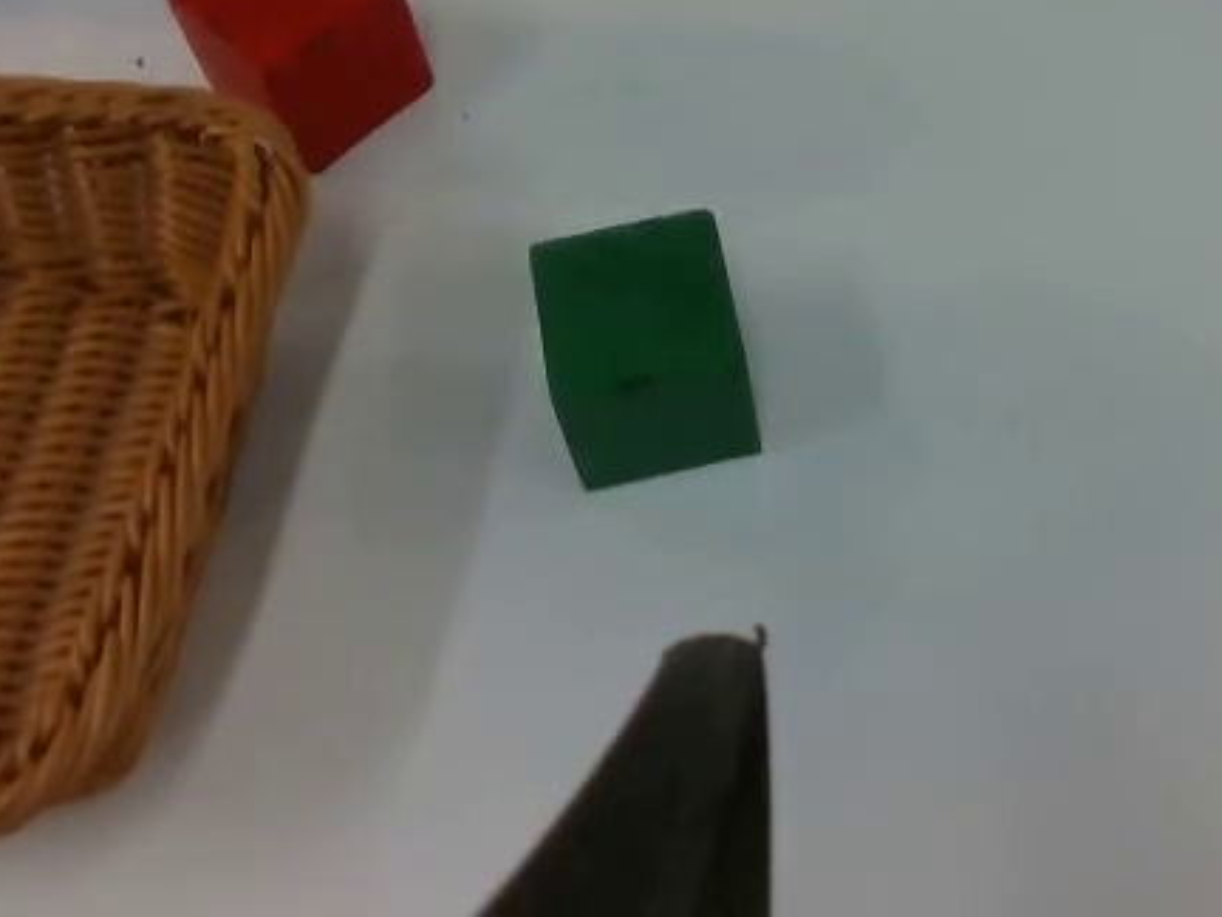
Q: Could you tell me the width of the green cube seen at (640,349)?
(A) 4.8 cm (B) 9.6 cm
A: A
